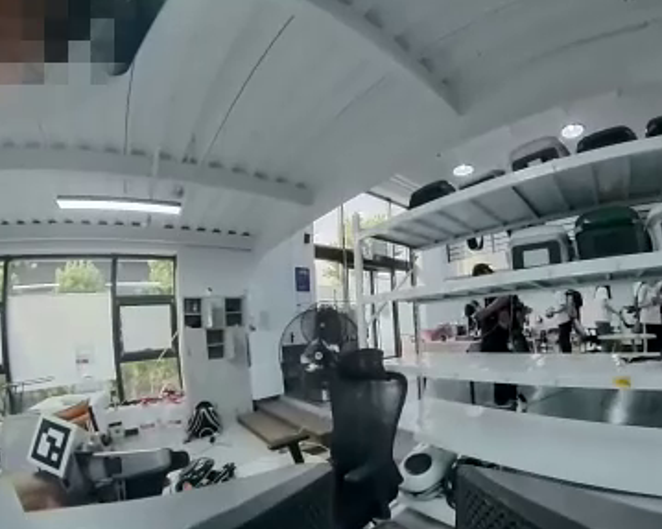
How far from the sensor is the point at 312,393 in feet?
13.553

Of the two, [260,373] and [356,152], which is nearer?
[356,152]

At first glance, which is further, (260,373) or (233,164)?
(260,373)

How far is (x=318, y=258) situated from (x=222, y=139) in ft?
12.412

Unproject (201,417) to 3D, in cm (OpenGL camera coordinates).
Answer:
(-172.5, -182.6, -311.8)

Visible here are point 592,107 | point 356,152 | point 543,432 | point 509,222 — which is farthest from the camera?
point 592,107

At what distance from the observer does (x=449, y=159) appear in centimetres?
623.6

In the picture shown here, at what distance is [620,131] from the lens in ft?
2.689

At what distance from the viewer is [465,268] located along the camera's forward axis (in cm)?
757.7

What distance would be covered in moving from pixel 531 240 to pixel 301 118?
1924mm

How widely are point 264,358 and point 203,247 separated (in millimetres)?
1980

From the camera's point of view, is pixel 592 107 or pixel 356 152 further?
pixel 592 107

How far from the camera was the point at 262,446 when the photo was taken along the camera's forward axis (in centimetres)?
263.2

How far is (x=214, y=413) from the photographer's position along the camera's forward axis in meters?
3.227

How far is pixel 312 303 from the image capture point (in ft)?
17.419

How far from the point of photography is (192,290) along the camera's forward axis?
417.0 cm

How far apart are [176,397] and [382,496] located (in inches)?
140.60

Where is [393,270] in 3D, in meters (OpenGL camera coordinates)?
(1.642, -0.116, -7.267)

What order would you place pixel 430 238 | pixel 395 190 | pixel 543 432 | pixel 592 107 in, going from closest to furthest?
pixel 543 432 → pixel 430 238 → pixel 592 107 → pixel 395 190

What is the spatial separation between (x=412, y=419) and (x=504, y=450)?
644 mm

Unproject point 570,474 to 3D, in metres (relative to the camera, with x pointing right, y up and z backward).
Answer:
(0.908, -0.781, -0.605)

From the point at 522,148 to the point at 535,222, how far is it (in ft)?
1.667

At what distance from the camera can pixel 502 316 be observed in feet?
7.579
